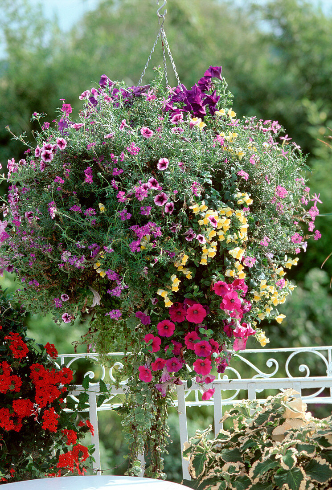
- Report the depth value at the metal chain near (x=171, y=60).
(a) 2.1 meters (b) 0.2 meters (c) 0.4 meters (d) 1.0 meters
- (a) 2.1 meters
